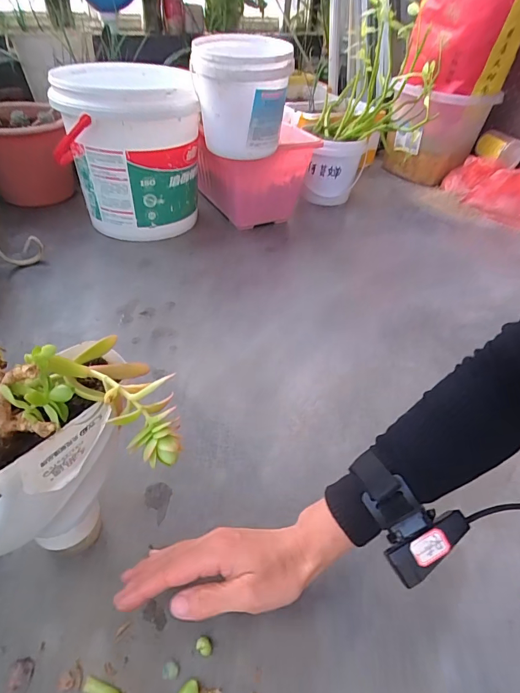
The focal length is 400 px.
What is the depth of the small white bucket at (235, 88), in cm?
67.6
